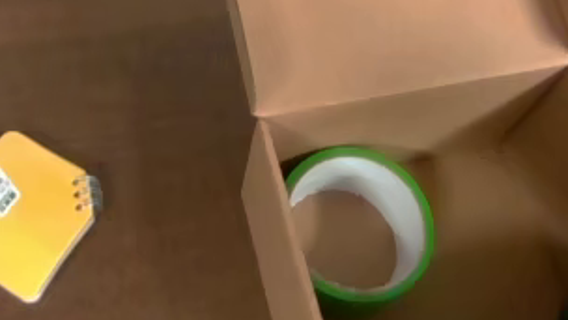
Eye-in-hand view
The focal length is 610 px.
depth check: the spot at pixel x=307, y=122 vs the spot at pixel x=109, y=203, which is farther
The spot at pixel x=109, y=203.
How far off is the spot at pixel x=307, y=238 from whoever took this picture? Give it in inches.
About 15.2 inches.
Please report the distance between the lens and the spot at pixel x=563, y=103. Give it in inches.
About 14.2 inches.
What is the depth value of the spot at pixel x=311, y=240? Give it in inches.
About 15.2 inches.
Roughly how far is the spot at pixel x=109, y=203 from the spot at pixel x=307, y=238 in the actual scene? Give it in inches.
About 5.0 inches.
